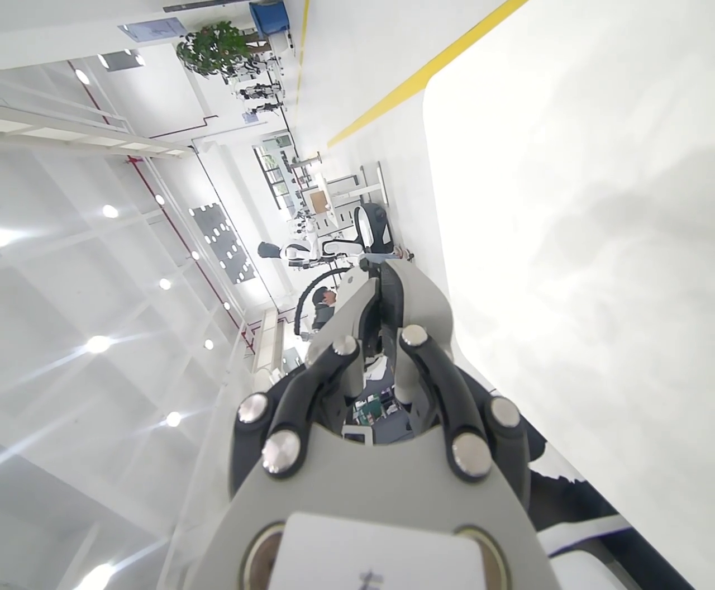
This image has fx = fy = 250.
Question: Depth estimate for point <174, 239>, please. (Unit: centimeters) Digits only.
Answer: 583.9

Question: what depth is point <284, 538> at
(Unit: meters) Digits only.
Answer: 0.044

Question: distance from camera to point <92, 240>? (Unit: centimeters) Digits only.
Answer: 396.4

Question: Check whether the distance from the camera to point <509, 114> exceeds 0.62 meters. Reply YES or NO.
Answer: NO

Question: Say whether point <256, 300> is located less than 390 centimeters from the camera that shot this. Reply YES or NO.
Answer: NO

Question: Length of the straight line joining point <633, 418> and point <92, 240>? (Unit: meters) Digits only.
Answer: 6.126

